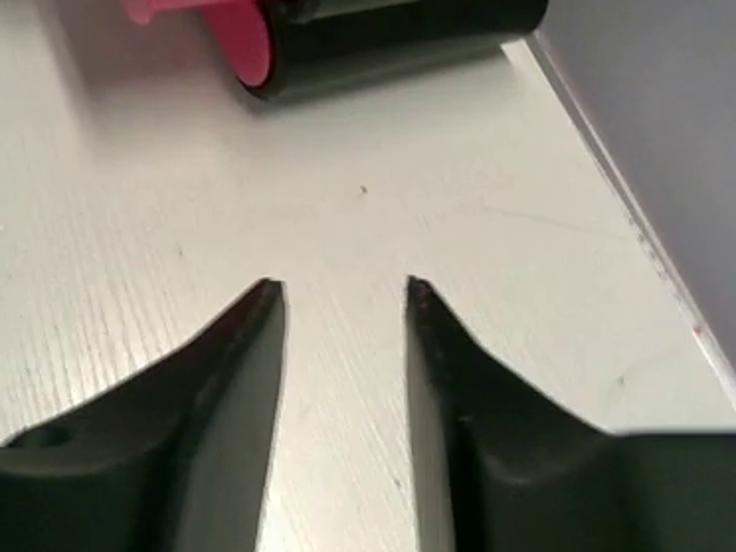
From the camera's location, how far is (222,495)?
0.095 meters

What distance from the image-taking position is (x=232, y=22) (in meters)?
0.392

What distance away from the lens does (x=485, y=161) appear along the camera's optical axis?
1.504 feet

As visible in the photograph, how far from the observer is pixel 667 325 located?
45.2 centimetres

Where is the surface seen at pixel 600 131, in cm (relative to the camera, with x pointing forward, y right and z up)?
(51.4, 15.7, 9.7)

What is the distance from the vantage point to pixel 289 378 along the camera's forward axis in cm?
35.7

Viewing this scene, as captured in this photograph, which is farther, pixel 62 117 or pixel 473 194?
pixel 473 194

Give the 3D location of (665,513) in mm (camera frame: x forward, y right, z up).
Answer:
(33, 12, -10)

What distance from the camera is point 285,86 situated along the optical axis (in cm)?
39.1

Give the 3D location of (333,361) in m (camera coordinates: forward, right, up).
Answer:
(0.369, -0.016, -0.039)

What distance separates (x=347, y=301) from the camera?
385mm

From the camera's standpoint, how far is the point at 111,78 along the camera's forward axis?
392 mm

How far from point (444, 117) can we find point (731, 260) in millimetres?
190

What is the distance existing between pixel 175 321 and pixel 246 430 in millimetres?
250

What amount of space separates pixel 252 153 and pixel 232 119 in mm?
22

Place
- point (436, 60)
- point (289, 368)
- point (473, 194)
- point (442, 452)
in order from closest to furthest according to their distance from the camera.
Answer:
point (442, 452)
point (289, 368)
point (473, 194)
point (436, 60)

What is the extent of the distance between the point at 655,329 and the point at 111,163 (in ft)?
1.022

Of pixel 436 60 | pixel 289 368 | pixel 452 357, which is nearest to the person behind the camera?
pixel 452 357

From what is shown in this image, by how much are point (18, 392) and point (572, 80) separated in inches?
15.64

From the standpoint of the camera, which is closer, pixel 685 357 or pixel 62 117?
pixel 62 117

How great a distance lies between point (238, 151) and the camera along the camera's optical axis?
15.76 inches

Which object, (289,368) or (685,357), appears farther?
(685,357)

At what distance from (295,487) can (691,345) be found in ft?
0.828
